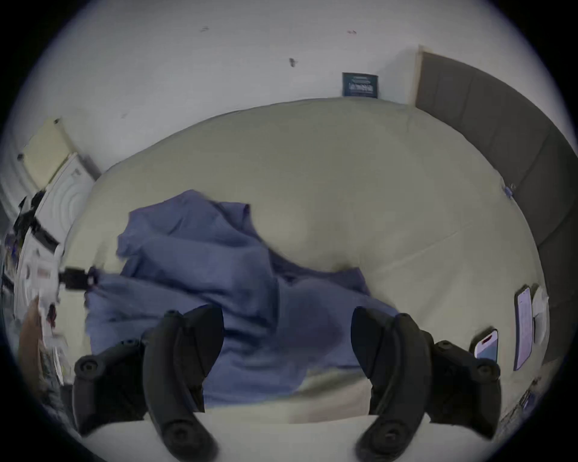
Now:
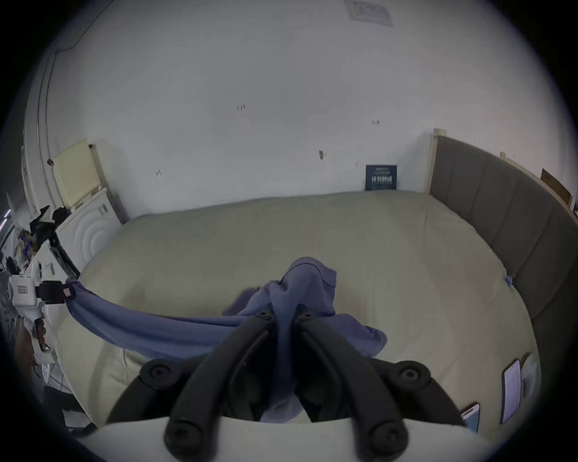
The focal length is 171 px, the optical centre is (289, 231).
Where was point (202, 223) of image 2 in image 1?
[168, 146]
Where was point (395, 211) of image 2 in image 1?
[375, 111]
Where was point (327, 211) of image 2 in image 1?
[298, 111]
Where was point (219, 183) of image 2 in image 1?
[185, 106]
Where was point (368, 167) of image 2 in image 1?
[344, 74]
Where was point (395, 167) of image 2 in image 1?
[375, 77]
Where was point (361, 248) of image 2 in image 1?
[334, 134]
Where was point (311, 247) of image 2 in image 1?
[277, 137]
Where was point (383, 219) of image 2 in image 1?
[361, 115]
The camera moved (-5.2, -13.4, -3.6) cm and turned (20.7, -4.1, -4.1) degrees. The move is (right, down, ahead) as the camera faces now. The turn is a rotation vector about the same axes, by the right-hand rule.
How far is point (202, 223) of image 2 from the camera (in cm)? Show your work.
Match in image 1: (168, 146)
Lens distortion: too large to triangulate
Depth ≈ 72.4 cm
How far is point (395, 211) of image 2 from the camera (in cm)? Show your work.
Match in image 1: (375, 111)
Lens distortion: too large to triangulate
Depth ≈ 57.2 cm
